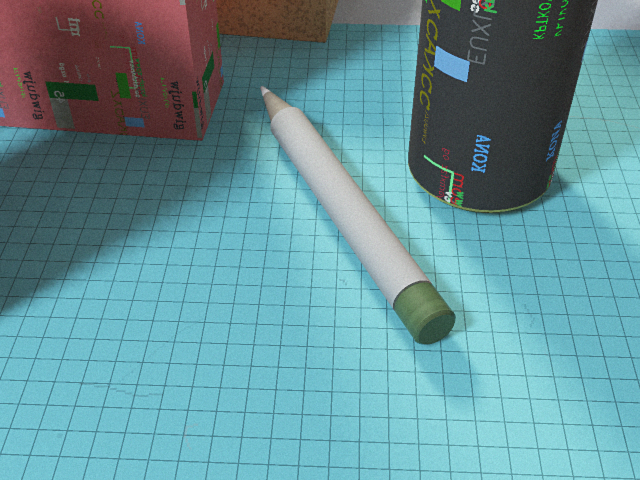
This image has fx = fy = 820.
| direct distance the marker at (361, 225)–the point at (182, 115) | 9.1 centimetres |
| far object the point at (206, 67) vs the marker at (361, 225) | the point at (206, 67) |
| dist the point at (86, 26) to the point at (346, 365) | 15.2 centimetres |
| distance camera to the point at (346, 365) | 24.3 centimetres |
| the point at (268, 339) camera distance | 25.0 centimetres |
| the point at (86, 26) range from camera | 29.0 centimetres |
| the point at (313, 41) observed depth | 37.3 centimetres |
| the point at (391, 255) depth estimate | 25.6 centimetres |
